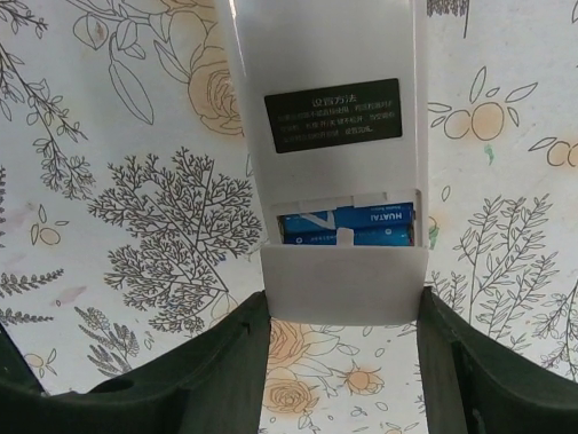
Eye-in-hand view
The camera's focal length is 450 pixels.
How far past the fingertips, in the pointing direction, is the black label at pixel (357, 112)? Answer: I'd say 2.7 centimetres.
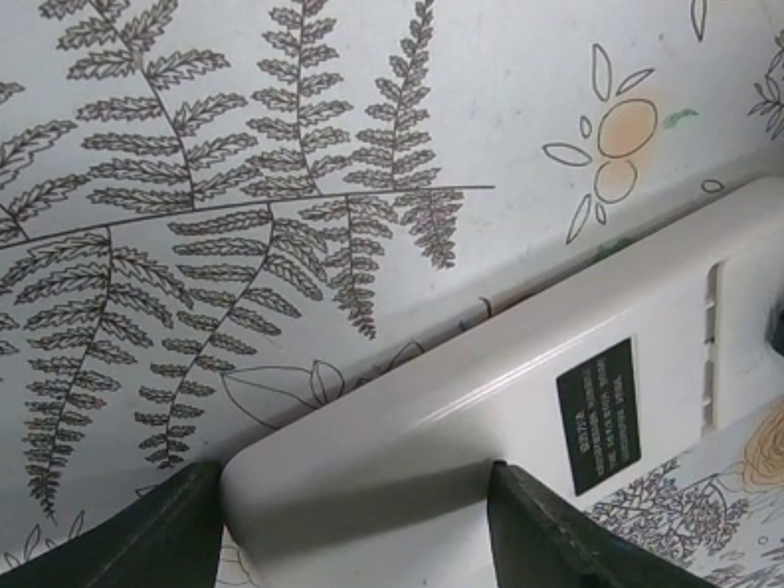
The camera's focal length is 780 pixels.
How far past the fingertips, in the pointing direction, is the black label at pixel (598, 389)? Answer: I'd say 1.3 centimetres.
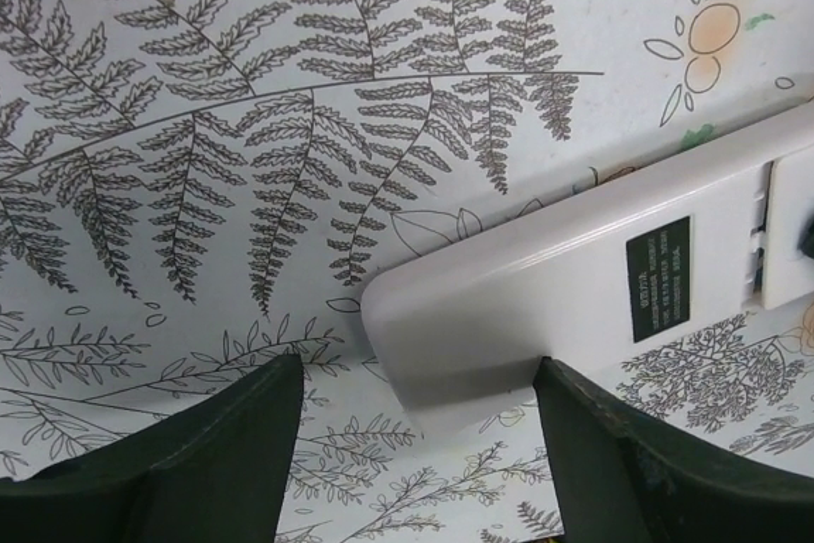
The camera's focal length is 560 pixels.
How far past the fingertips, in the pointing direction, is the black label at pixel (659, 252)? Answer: I'd say 1.5 centimetres.
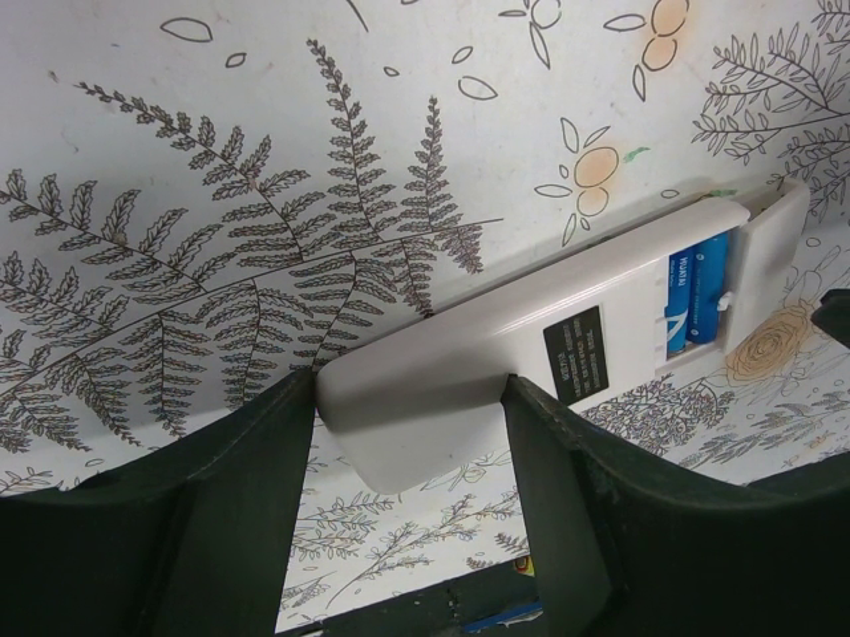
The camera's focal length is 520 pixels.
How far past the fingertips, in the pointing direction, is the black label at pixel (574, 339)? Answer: I'd say 0.9 centimetres.
